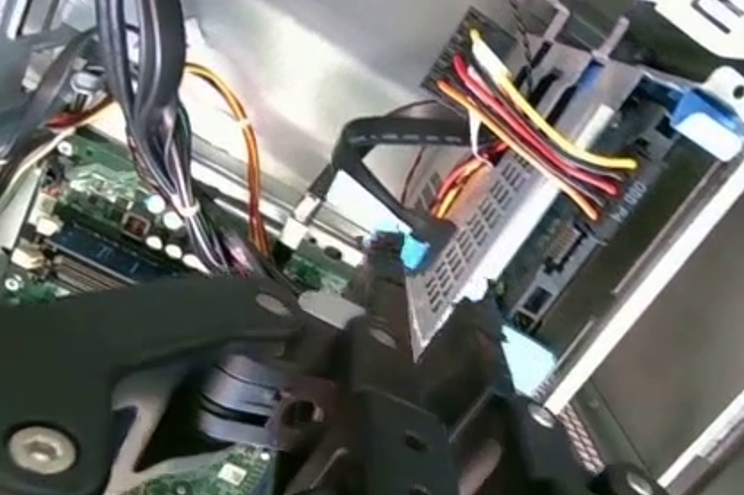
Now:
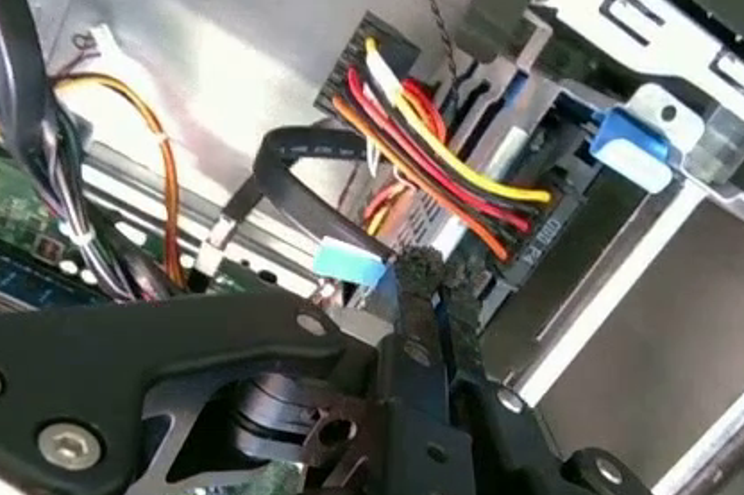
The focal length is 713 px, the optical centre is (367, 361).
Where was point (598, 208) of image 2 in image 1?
[674, 174]
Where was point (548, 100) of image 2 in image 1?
[631, 82]
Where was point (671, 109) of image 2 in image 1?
[741, 88]
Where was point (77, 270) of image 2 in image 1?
[162, 245]
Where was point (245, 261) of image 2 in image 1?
[313, 239]
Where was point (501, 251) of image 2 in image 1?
[592, 211]
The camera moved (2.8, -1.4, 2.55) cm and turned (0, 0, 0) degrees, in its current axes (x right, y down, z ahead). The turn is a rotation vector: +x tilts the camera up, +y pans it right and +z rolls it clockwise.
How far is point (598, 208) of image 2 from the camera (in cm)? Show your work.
In image 1: (674, 174)
Lens distortion: small
With the camera's turn undone = (674, 174) rotated by (0, 0, 0) degrees = (674, 174)
Disparity in x = 674 − 598 = 76 px
Pixels from centre = 674 − 367 = 307 px
Depth = (focal length × move right − pixels from centre × move ahead) ÷ disparity = (713 × 2.8 − 307 × 2.55) ÷ 76 = (1996.4 − 782.85) ÷ 76 = 1213.55 ÷ 76 = 16.0 cm
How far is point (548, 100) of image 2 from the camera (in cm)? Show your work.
In image 1: (631, 82)
Lens distortion: small
With the camera's turn undone = (631, 82) rotated by (0, 0, 0) degrees = (631, 82)
Disparity in x = 631 − 548 = 83 px
Pixels from centre = 631 − 367 = 264 px
Depth = (focal length × move right − pixels from centre × move ahead) ÷ disparity = (713 × 2.8 − 264 × 2.55) ÷ 83 = (1996.4 − 673.2) ÷ 83 = 1323.2 ÷ 83 = 15.9 cm
